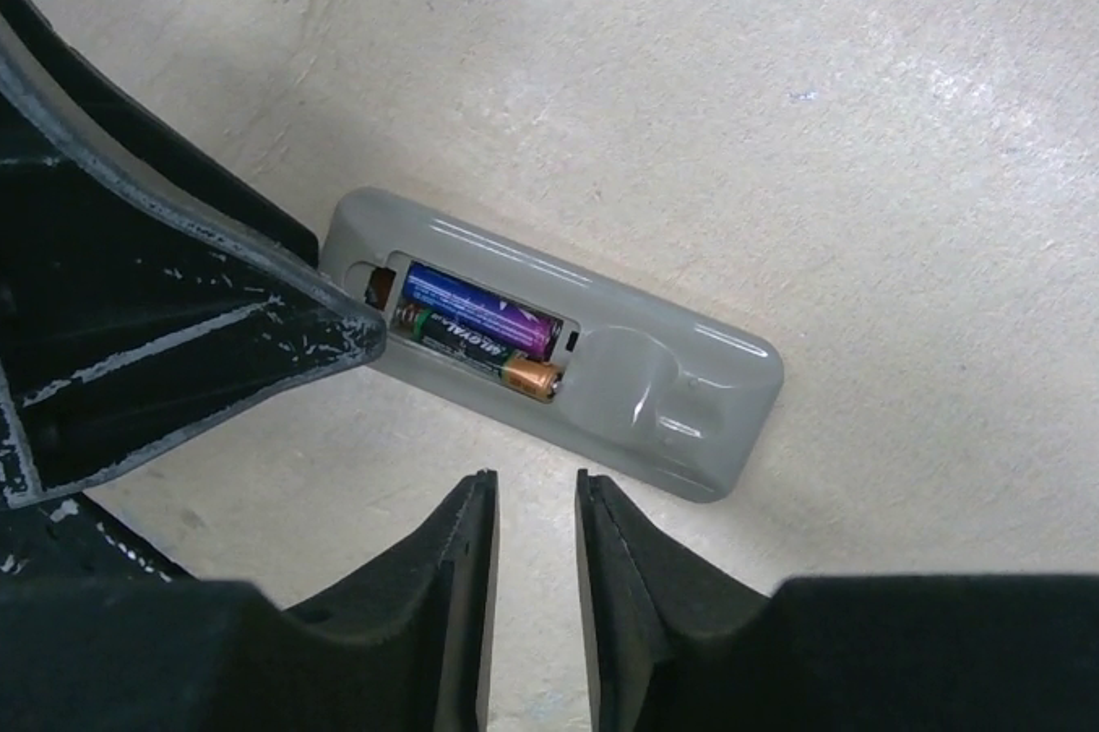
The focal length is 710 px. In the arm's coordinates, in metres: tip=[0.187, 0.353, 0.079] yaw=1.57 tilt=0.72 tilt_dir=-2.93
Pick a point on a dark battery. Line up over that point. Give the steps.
Dark battery: pixel (492, 357)
Going straight down, the gripper lands at: (567, 431)
Gap right in the image ≈ -0.021 m
Gap up in the image ≈ 0.020 m
Image right, in the arm's axes = (cos(yaw), sin(yaw)) = (cos(1.57), sin(1.57)) = (0.001, 1.000)
Image up, in the arm's axes = (-sin(yaw), cos(yaw)) = (-1.000, 0.001)
Move = gap right × image right + gap up × image up = -0.021 × (0.001, 1.000) + 0.020 × (-1.000, 0.001) = (-0.020, -0.021) m
Goal = tip + move = (0.187, 0.353) + (-0.020, -0.021) = (0.167, 0.332) m
Distance to move = √((-0.020)² + (-0.021)²) = 0.029 m
Lined up before the move (within 0.02 m)? 0.029 ≥ 0.02, so no
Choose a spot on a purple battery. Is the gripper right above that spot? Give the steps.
Purple battery: pixel (521, 327)
Going straight down, the gripper lands at: (567, 431)
Gap right in the image ≈ -0.013 m
Gap up in the image ≈ 0.028 m
Image right, in the arm's axes = (cos(yaw), sin(yaw)) = (cos(1.57), sin(1.57)) = (0.001, 1.000)
Image up, in the arm's axes = (-sin(yaw), cos(yaw)) = (-1.000, 0.001)
Move = gap right × image right + gap up × image up = -0.013 × (0.001, 1.000) + 0.028 × (-1.000, 0.001) = (-0.028, -0.013) m
Goal = tip + move = (0.187, 0.353) + (-0.028, -0.013) = (0.159, 0.340) m
Distance to move = √((-0.028)² + (-0.013)²) = 0.031 m
Lined up (within 0.02 m)? 0.031 ≥ 0.02, so no
